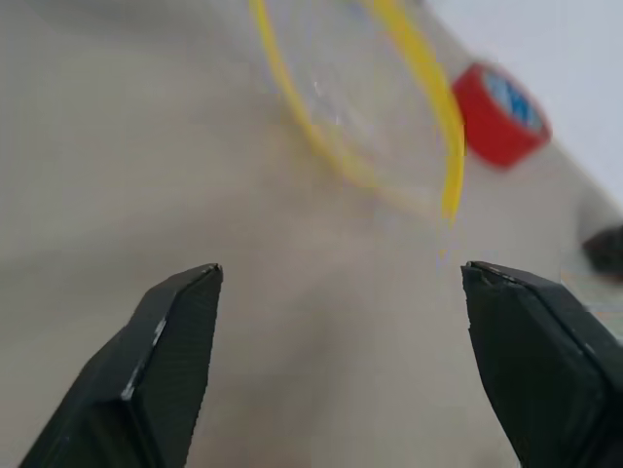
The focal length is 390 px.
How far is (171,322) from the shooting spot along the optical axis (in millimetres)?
68

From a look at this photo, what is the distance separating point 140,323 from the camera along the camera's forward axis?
0.066 metres

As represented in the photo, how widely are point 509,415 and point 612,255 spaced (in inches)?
15.38

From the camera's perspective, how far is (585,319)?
0.207 feet

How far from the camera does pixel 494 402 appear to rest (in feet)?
0.258

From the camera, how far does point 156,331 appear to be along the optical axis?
64 millimetres

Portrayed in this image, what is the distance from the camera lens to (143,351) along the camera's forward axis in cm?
6.0

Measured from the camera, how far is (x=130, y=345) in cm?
6.2

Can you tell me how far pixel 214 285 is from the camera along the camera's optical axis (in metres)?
0.096

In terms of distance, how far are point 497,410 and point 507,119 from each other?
351 mm

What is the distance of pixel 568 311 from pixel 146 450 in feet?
0.240

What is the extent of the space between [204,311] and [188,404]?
0.021 metres

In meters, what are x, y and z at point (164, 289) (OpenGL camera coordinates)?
(-0.028, -0.011, -0.076)

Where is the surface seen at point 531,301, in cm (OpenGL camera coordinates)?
(4.2, -1.2, -7.0)

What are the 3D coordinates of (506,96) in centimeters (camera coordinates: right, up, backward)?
(20.4, 14.0, -38.3)

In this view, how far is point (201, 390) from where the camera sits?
0.080 metres

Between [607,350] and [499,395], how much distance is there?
25 millimetres
